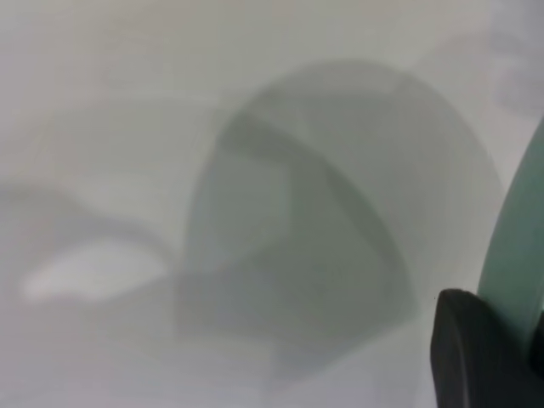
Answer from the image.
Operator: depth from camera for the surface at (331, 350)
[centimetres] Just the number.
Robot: 23.7
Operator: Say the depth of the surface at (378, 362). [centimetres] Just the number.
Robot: 25.1
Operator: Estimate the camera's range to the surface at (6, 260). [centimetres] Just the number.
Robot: 17.2
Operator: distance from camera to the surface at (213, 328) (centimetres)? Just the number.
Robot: 20.9
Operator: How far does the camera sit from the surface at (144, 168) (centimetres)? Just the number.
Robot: 19.8
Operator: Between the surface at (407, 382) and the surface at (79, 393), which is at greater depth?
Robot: surface at (407, 382)
